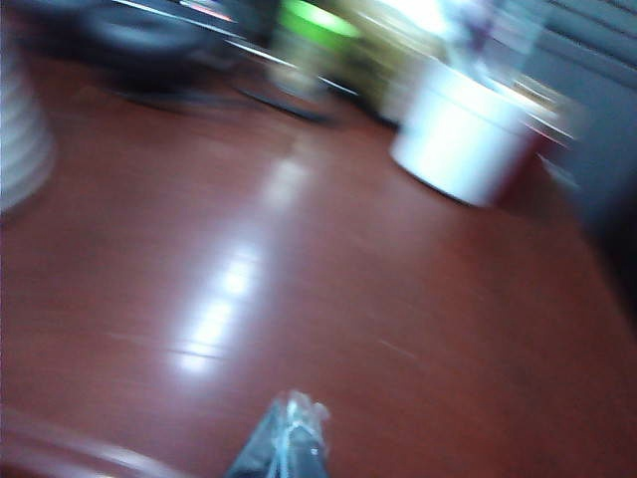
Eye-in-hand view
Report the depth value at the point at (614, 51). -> The point at (614, 51) lies at roughly 54.0 in from the camera.
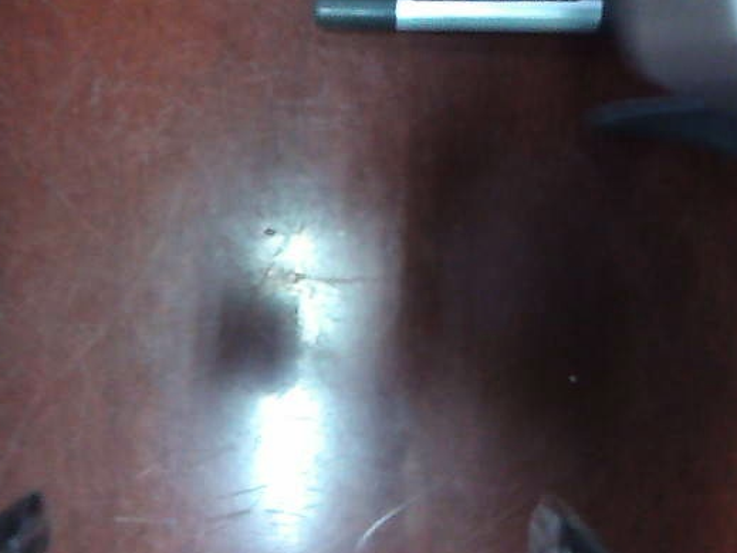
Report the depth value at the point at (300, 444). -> The point at (300, 444) lies at roughly 7.8 in from the camera.
